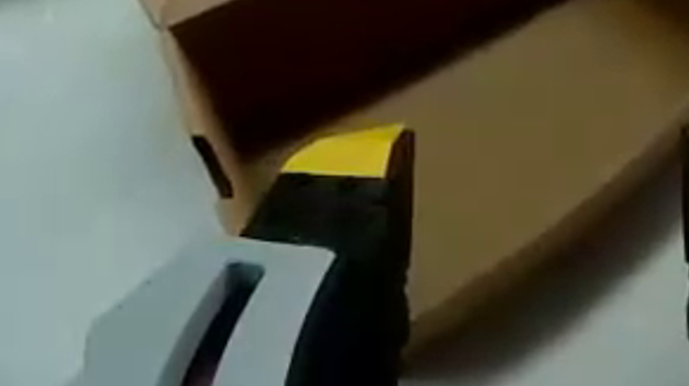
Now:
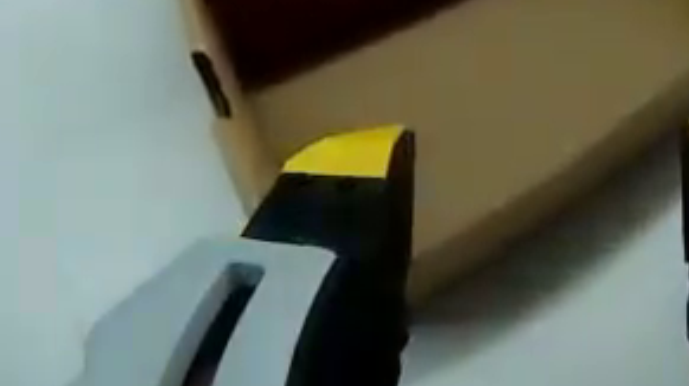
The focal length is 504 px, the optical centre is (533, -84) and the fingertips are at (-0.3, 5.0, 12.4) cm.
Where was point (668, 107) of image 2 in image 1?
[655, 159]
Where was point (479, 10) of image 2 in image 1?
[467, 72]
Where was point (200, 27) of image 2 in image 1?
[195, 107]
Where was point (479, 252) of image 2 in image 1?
[473, 308]
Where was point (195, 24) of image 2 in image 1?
[190, 105]
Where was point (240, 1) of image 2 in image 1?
[234, 76]
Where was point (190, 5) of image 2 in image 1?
[184, 86]
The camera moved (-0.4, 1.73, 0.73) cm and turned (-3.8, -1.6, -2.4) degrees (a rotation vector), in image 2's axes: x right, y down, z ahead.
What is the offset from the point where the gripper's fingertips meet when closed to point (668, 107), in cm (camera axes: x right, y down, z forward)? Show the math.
In image 1: (655, 159)
Lens distortion: too large to triangulate
Depth by eye: about 19.0 cm
Right of the camera: about 5.6 cm
Down from the camera: about 7.8 cm
From the fingertips = (right, down, depth) - fingertips = (5.6, 7.8, 19.0) - (-0.3, 5.0, 12.4) = (5.9, 2.8, 6.6) cm
If I closed now, would that point be between the fingertips? no
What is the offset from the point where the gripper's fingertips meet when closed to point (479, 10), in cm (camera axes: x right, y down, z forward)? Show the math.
In image 1: (467, 72)
Lens distortion: too large to triangulate
Depth by eye: about 28.0 cm
Right of the camera = (x - centre x) * depth / focal length = (479 - 533) * 28.0 / 504 = -3.0 cm
Down from the camera = (y - centre y) * depth / focal length = (10 - (-84)) * 28.0 / 504 = 5.2 cm
From the fingertips = (right, down, depth) - fingertips = (-3.0, 5.2, 28.0) - (-0.3, 5.0, 12.4) = (-2.7, 0.2, 15.6) cm
If I closed now, would that point be between the fingertips? no
